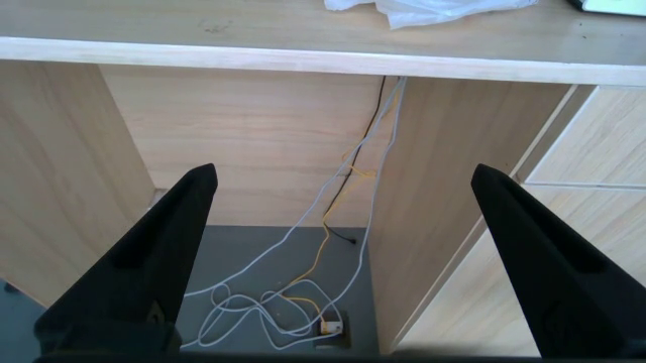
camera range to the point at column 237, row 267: 114.9 cm
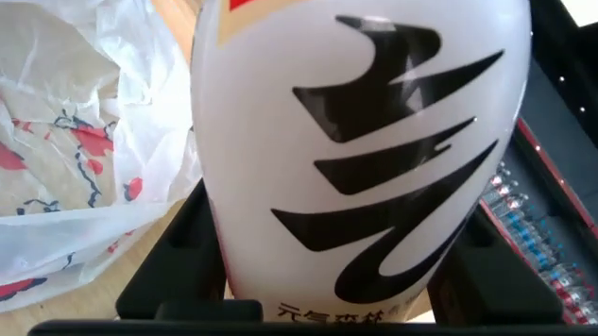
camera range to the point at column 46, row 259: 18.1 cm
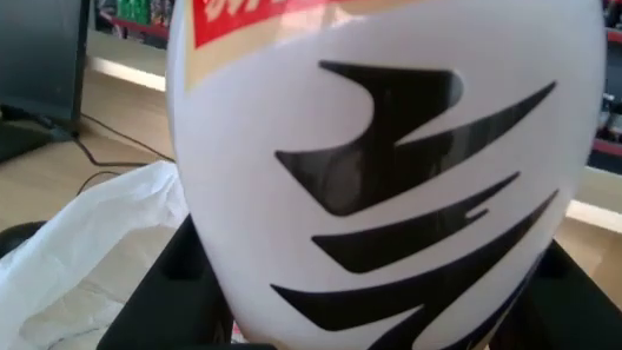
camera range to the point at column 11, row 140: 62.2 cm
